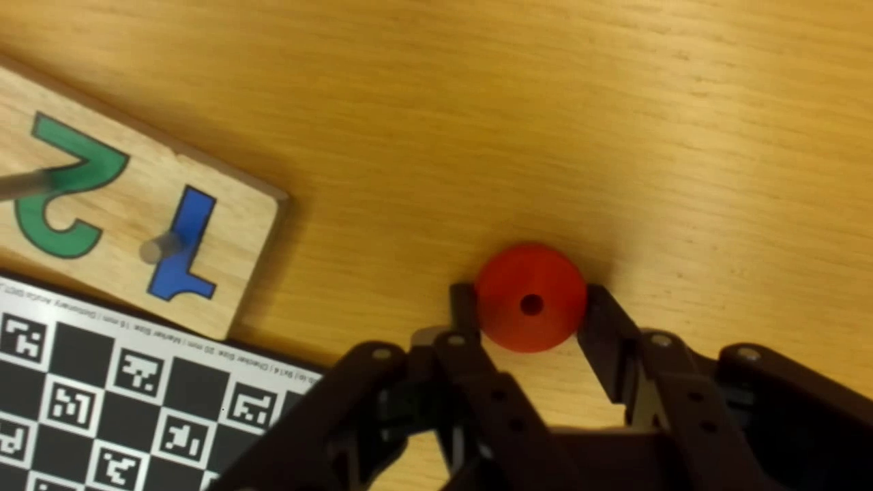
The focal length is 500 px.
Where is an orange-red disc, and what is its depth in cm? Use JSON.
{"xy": [530, 286], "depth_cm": 15.8}
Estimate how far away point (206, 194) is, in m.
0.151
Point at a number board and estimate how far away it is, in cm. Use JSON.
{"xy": [150, 176], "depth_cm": 15.0}
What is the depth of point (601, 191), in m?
0.159
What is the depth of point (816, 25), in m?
0.143
